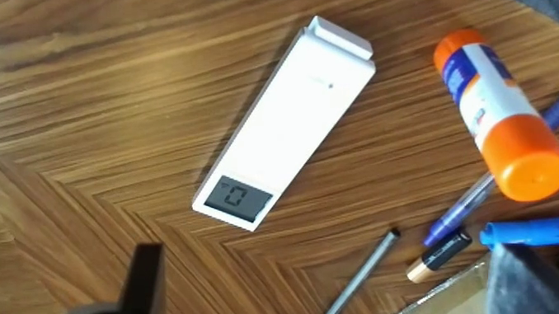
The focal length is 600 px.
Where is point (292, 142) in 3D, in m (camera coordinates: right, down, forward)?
(0.006, -0.007, 0.338)

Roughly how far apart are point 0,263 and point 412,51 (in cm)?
180.1

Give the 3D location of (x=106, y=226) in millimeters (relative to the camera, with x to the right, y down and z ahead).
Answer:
(-114, 46, 389)

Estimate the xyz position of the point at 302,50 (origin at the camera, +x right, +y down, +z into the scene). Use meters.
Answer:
(0.010, -0.052, 0.306)

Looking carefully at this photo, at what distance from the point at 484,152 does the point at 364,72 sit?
77mm

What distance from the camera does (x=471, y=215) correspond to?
0.404 metres

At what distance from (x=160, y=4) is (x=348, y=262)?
22.1 centimetres

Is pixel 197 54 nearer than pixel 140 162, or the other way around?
pixel 197 54

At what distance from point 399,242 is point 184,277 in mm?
151

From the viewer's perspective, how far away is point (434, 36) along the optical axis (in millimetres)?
326

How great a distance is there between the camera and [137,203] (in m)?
0.378

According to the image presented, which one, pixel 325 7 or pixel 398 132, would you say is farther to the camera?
pixel 398 132

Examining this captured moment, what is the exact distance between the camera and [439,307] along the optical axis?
0.433 meters

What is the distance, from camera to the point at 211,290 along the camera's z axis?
435 mm

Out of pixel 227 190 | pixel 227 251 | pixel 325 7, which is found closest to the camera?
pixel 325 7

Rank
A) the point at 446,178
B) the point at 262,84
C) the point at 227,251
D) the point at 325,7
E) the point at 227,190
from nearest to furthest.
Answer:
the point at 325,7 → the point at 262,84 → the point at 227,190 → the point at 446,178 → the point at 227,251

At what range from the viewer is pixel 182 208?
0.383 meters

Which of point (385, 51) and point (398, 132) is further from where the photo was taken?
point (398, 132)

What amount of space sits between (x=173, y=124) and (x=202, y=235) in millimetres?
90

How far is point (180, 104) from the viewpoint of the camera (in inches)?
13.25

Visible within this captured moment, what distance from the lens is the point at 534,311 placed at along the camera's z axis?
143mm

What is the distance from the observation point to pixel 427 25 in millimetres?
323

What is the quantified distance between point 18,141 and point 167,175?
90 millimetres
